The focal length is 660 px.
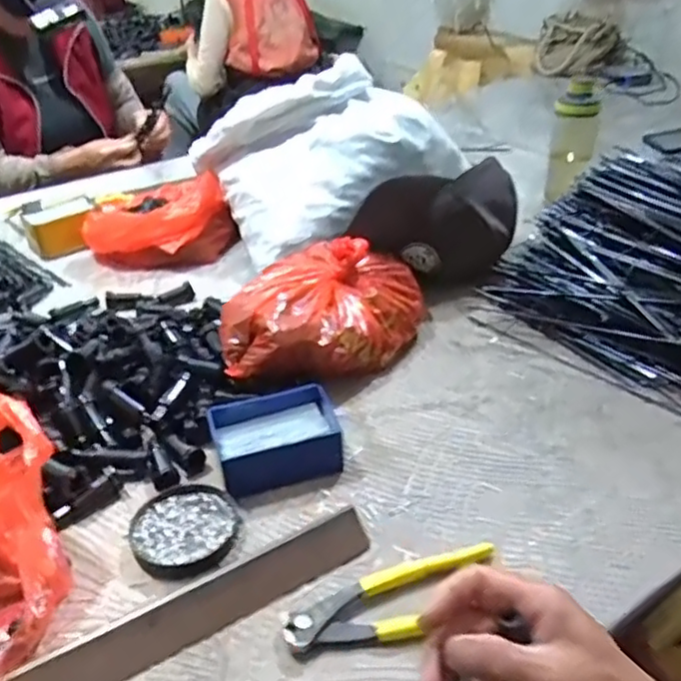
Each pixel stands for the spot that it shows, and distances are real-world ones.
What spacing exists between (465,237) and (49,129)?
4.200ft

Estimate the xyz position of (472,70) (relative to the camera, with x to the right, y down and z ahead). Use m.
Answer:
(0.444, -0.907, 2.227)

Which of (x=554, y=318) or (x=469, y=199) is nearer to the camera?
(x=554, y=318)

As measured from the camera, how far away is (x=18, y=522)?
48.8 cm

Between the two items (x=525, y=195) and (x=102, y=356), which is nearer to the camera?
(x=102, y=356)

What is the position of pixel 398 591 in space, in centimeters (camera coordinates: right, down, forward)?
(4.2, 17.9, 47.2)

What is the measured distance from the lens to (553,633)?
0.33 meters

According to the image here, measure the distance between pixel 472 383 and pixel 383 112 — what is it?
0.51 metres

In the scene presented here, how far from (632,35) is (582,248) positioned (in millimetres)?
1987

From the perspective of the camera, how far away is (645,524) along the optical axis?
0.53m

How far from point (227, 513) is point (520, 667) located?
301 millimetres

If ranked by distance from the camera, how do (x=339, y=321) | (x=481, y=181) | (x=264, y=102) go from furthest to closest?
1. (x=264, y=102)
2. (x=481, y=181)
3. (x=339, y=321)

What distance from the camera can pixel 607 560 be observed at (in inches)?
19.59

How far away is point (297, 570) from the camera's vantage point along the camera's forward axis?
1.662 ft

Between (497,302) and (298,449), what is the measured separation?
37.2cm

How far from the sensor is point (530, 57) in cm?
250.4

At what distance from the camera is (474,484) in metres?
0.57

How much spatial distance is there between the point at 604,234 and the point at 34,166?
1337 millimetres

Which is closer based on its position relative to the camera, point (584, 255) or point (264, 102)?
point (584, 255)

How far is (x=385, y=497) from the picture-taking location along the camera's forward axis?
0.57 m

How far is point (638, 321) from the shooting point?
0.70 metres

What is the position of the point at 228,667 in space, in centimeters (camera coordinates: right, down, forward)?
(-7.4, 21.7, 43.9)

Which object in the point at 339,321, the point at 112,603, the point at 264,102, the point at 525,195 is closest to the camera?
the point at 112,603
